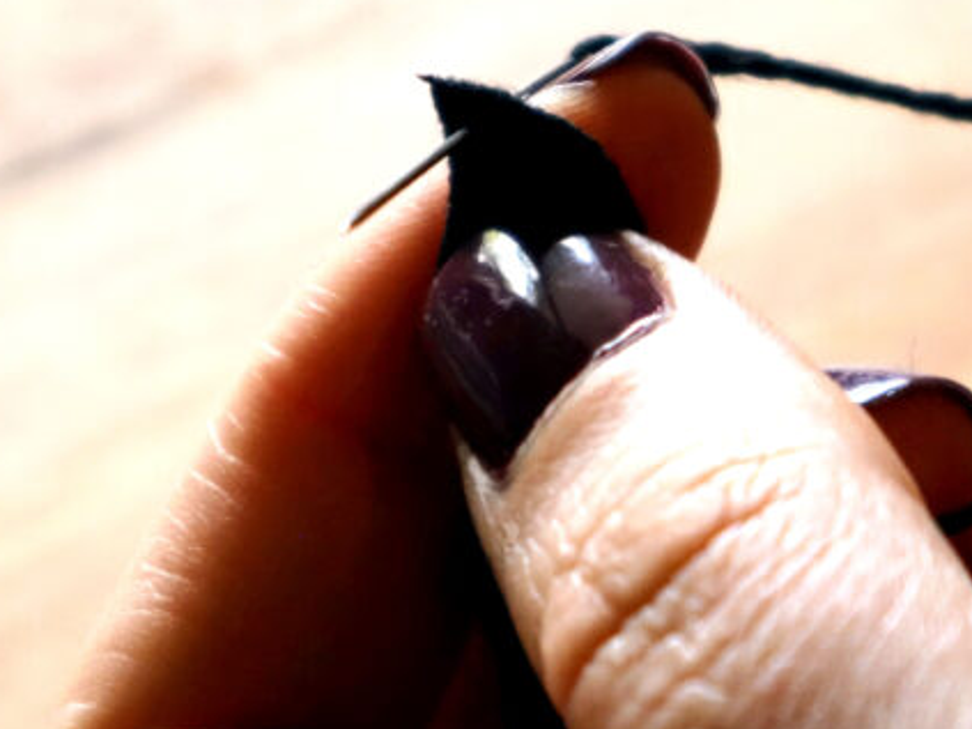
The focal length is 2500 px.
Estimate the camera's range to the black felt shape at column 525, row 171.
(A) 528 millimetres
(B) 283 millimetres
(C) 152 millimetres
C
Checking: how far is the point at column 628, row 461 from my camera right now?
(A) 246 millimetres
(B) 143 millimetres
B
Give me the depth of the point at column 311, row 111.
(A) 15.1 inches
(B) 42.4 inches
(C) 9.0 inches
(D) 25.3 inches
C
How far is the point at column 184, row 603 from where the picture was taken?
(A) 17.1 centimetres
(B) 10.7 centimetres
A
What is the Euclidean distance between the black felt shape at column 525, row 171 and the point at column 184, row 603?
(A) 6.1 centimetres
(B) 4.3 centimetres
B
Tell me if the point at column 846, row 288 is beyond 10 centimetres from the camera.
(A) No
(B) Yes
B
